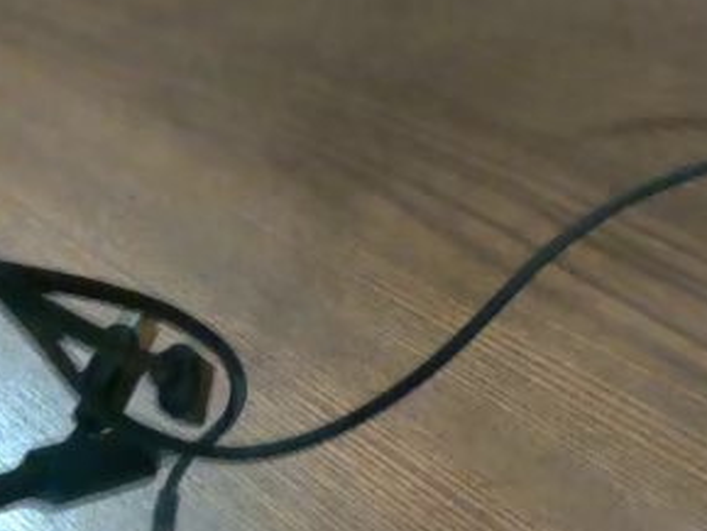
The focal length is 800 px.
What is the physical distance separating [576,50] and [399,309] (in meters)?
0.106

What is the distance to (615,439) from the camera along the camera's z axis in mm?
236

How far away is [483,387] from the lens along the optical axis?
252 millimetres

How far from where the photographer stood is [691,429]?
0.757ft

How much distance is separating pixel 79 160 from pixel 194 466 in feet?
0.473

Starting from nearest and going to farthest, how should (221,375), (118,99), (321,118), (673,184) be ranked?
1. (673,184)
2. (221,375)
3. (321,118)
4. (118,99)

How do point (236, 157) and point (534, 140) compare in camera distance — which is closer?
point (534, 140)

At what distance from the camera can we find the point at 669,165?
0.847 feet

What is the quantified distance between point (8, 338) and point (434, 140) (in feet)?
0.616

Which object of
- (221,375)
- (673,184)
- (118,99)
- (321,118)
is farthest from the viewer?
(118,99)

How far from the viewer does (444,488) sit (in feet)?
0.806

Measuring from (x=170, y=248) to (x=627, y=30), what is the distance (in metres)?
0.179

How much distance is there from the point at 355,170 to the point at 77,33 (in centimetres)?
15.9

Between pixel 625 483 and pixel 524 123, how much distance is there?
0.398ft

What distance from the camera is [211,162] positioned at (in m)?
0.312

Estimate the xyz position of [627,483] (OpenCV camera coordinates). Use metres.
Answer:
(0.078, 0.063, 0.231)

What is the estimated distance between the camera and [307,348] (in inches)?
10.81

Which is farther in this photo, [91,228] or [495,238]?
[91,228]

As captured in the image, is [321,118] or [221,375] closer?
[221,375]

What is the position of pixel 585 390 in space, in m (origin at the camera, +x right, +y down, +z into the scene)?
(0.069, 0.038, 0.243)

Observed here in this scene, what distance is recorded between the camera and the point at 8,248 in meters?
0.331

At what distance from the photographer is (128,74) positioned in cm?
34.1

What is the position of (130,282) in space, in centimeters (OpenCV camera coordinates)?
(-8.8, 0.7, 30.6)
